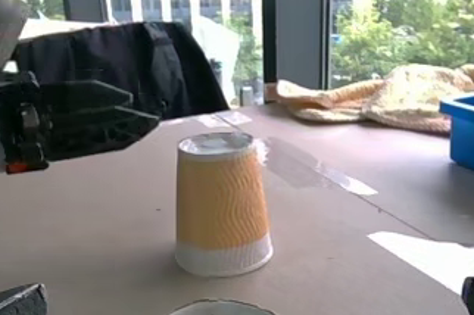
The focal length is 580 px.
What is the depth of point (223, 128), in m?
0.73
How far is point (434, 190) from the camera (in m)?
0.50
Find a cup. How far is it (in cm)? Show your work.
Location: (224, 234)
Endpoints: (224, 133), (224, 275)
Span in pixels = 275 - 133 = 142 px
Physical span: about 9.8 cm
Distance = focal length * physical span / span in pixels = 580 * 9.8 / 142 = 40.0 cm
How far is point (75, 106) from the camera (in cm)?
37.3
